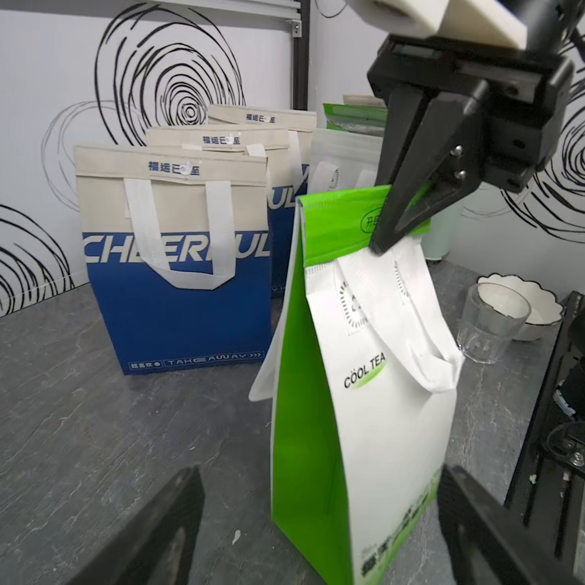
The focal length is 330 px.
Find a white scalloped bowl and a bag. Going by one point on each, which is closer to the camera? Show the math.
White scalloped bowl: at (544, 318), depth ≈ 51.9 cm
Bag: at (174, 205), depth ≈ 35.7 cm
Depths: 35.7 < 51.9
Closer: bag
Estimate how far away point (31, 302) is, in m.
0.583
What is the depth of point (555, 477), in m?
0.364
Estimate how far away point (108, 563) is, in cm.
6.1
